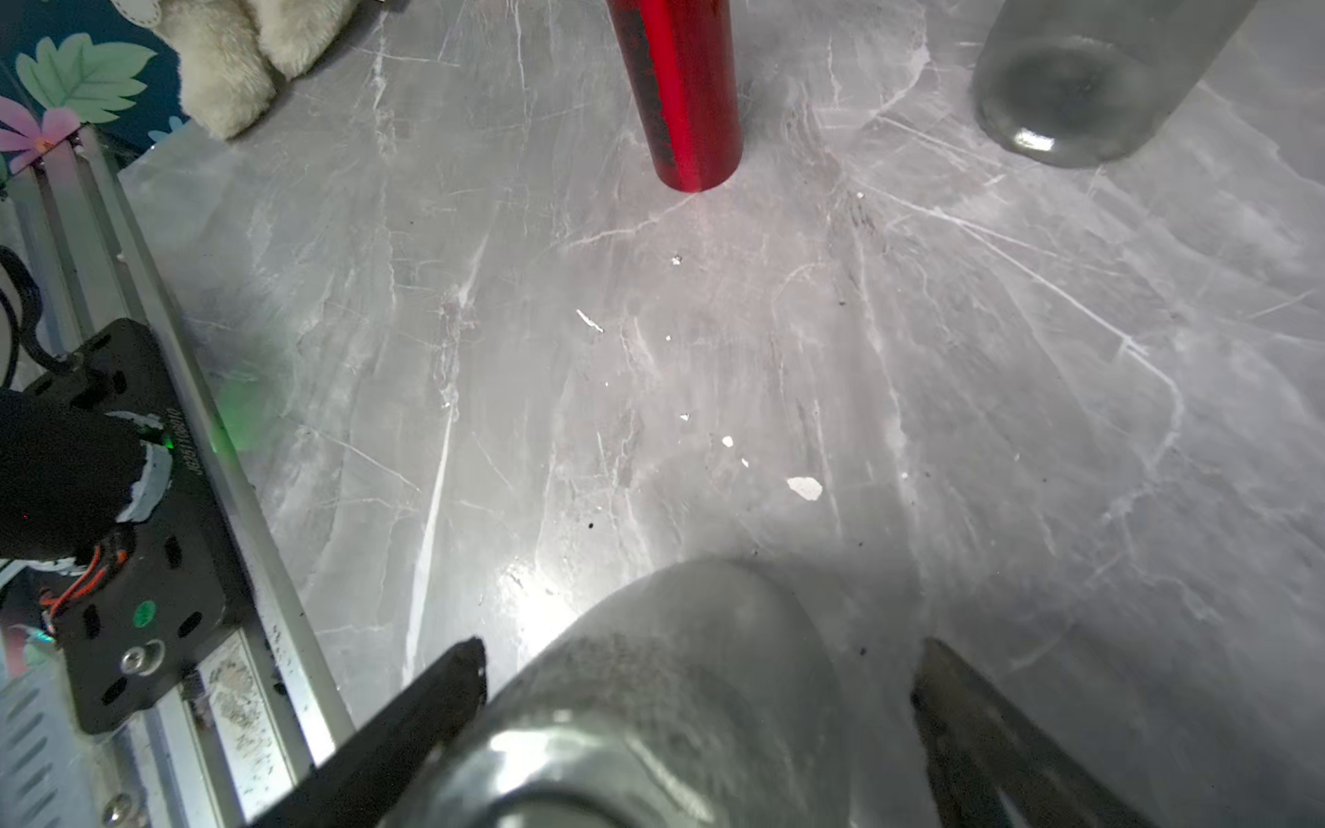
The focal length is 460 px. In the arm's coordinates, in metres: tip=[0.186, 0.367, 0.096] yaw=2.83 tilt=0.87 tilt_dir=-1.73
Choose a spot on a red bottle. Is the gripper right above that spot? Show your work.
Red bottle: at (673, 36)
Spot straight below the gripper: (723, 644)
Error right in the image ≈ -0.009 m
Error up in the image ≈ 0.203 m
Image right, in the arm's axes = (cos(yaw), sin(yaw)) = (cos(2.83), sin(2.83)) = (-0.952, 0.307)
Image up, in the arm's axes = (-sin(yaw), cos(yaw)) = (-0.307, -0.952)
Move = error right * image right + error up * image up = -0.009 * (-0.952, 0.307) + 0.203 * (-0.307, -0.952) = (-0.054, -0.196) m
Target = tip + move = (0.186, 0.367) + (-0.054, -0.196) = (0.132, 0.171) m
Length of the move = sqrt((-0.054)^2 + (-0.196)^2) = 0.203 m
Lined up (within 0.02 m)? 0.203 >= 0.02, so no
